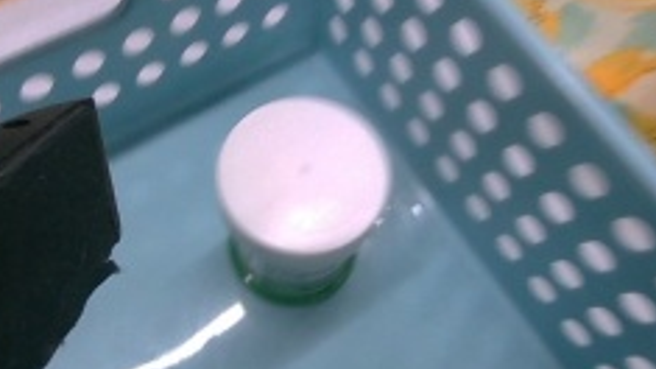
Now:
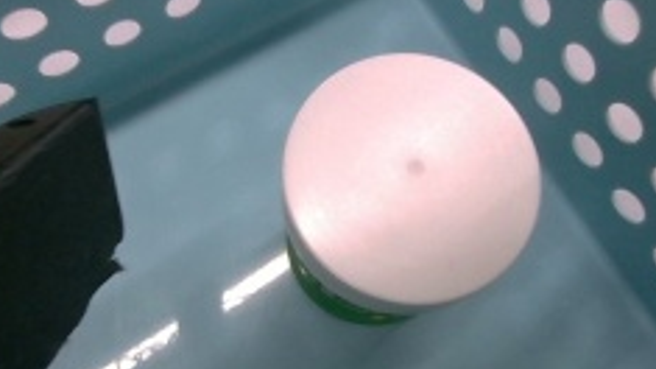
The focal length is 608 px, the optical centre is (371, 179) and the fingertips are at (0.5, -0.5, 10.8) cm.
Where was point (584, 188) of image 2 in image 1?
[450, 199]
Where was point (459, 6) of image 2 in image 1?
[355, 71]
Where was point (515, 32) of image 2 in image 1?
[392, 87]
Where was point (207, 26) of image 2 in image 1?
[170, 88]
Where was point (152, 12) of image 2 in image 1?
[129, 78]
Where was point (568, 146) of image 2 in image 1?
[436, 169]
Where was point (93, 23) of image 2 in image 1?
[87, 85]
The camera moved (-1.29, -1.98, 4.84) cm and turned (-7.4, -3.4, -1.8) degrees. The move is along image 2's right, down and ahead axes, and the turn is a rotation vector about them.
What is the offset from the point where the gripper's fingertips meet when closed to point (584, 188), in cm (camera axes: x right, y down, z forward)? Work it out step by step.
In image 1: (450, 199)
Lens distortion: small
Corrected for the turn = (450, 199) rotated by (7.4, 3.4, 1.8) degrees = (488, 123)
Shift in x = 488 − 584 = -96 px
Pixels from centre = 488 − 371 = 117 px
Depth = (focal length × move right − pixels from centre × move ahead) / shift = (608 × (-1.29) − 117 × 4.84) / (-96) = (-784.32 − 566.28) / (-96) = -1350.6 / (-96) = 14.1 cm
Right of the camera = (x − centre x) × depth / focal length = (584 − 371) × 14.1 / 608 = 4.9 cm
Down from the camera = (y − centre y) × depth / focal length = (188 − 179) × 14.1 / 608 = 0.2 cm
Offset = (right, down, depth) − fingertips = (4.9, 0.2, 14.1) − (0.5, -0.5, 10.8) = (4.4, 0.7, 3.3) cm
Would the fingertips close on that exact spot? no
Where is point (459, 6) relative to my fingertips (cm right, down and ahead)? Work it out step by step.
In image 1: (355, 71)
Lens distortion: small
Corrected for the turn = (355, 71) rotated by (7.4, 3.4, 1.8) degrees = (396, -12)
Shift in x = 396 − 459 = -63 px
Pixels from centre = 396 − 371 = 25 px
Depth = (focal length × move right − pixels from centre × move ahead) / shift = (608 × (-1.29) − 25 × 4.84) / (-63) = (-784.32 − 121) / (-63) = -905.32 / (-63) = 14.4 cm
Right of the camera = (x − centre x) × depth / focal length = (459 − 371) × 14.4 / 608 = 2.1 cm
Down from the camera = (y − centre y) × depth / focal length = (6 − 179) × 14.4 / 608 = -4.1 cm
Offset = (right, down, depth) − fingertips = (2.1, -4.1, 14.4) − (0.5, -0.5, 10.8) = (1.6, -3.6, 3.6) cm
Would the fingertips close on that exact spot? no
